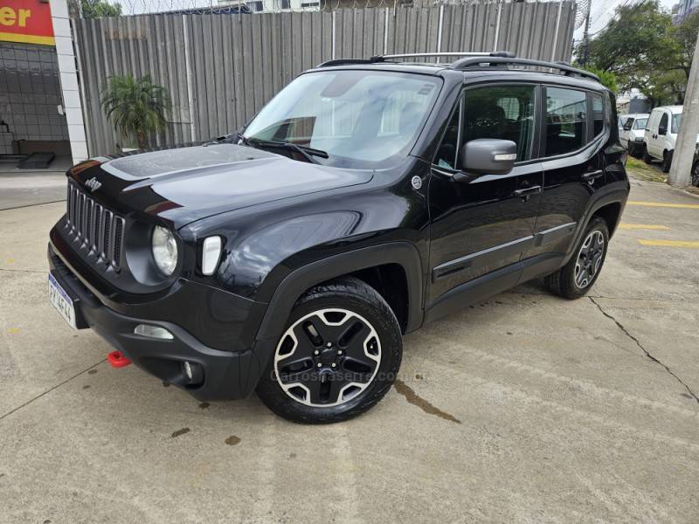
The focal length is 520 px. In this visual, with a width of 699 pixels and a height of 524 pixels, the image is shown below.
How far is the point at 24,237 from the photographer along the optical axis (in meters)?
5.65

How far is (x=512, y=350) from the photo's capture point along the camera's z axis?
3570mm

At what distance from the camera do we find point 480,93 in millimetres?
3031

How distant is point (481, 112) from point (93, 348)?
2.79 m

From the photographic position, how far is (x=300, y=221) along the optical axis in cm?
222

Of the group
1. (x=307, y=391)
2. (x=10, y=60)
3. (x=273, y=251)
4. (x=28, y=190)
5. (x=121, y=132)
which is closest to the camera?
(x=273, y=251)

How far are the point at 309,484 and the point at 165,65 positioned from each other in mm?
9831

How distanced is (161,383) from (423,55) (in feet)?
9.25

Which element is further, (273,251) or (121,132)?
(121,132)

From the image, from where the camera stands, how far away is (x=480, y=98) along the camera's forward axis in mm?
3025

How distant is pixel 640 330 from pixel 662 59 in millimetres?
40151

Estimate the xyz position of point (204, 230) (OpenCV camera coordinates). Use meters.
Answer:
(-0.56, -0.12, 2.04)

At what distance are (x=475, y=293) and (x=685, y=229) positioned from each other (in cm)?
617

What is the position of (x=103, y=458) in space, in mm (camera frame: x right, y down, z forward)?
(-1105, 885, 2354)

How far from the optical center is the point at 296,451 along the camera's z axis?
2.45 metres

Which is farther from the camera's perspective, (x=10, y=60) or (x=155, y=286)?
(x=10, y=60)

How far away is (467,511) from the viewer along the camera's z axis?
216 centimetres

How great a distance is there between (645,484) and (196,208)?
2.32 metres

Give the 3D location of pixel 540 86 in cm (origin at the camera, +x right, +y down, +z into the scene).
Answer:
(127, -117, 350)

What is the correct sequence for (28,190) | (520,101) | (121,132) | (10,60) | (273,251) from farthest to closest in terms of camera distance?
(10,60)
(121,132)
(28,190)
(520,101)
(273,251)

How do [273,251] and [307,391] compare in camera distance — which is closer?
[273,251]

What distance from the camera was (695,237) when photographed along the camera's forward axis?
23.8 ft

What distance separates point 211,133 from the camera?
34.3ft
